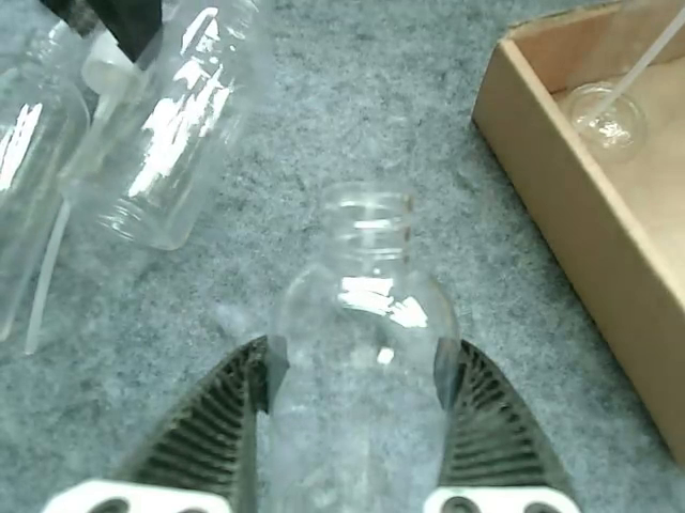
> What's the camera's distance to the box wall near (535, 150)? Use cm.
17.0 centimetres
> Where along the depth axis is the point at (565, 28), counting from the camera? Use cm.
18.0 centimetres
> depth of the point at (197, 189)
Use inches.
7.3 inches
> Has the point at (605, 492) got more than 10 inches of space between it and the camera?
No
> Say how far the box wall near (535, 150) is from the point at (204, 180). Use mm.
123 millimetres
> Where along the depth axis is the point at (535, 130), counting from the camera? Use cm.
16.6 centimetres
